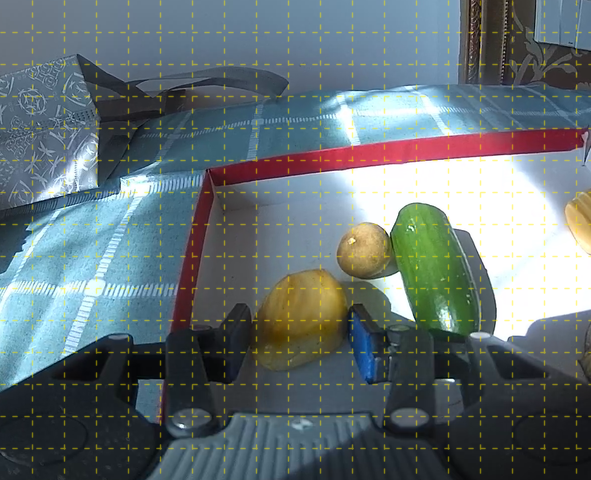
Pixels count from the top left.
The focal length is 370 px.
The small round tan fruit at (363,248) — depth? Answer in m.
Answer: about 0.179 m
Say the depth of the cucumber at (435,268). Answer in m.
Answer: about 0.154 m
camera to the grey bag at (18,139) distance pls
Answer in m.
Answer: about 0.266 m
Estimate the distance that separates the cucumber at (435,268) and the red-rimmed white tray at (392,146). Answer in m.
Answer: about 0.112 m
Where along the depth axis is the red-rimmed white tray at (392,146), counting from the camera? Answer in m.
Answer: about 0.237 m
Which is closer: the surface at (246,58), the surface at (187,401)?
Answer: the surface at (187,401)
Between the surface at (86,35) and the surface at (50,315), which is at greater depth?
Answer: the surface at (86,35)
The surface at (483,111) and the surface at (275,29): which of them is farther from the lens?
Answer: the surface at (275,29)
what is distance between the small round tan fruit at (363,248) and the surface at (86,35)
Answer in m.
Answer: about 0.575 m
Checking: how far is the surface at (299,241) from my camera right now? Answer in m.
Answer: about 0.217 m
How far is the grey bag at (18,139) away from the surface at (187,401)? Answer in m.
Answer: about 0.333 m
